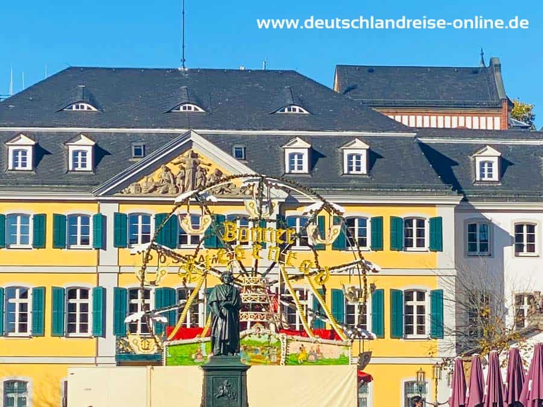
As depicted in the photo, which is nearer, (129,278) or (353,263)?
(353,263)

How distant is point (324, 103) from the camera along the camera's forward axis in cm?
6397

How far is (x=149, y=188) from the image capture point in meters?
59.3

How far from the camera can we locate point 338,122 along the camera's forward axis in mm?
62500

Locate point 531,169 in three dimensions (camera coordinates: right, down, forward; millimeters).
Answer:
(10147, -1340, 63562)

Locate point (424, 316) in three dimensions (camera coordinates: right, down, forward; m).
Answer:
(5.64, 4.16, 60.12)

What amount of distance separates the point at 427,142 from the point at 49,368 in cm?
1719

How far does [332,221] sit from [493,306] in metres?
7.11

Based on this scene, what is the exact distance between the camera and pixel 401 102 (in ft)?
258

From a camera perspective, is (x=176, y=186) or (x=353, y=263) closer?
(x=353, y=263)

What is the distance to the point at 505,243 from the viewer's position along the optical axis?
62.0 meters

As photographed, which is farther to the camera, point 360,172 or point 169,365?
point 360,172

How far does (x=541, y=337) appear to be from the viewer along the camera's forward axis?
2133 inches

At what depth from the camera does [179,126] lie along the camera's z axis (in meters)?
61.7

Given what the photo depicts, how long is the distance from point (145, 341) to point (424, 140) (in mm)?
18885

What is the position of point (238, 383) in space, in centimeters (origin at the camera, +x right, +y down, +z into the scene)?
(-67, 370, 3341)

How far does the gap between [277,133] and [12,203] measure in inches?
405

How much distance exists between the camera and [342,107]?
209 ft

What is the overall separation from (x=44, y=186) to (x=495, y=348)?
1763 cm

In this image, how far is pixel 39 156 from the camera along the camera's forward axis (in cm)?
6025

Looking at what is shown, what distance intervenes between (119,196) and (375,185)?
946 centimetres
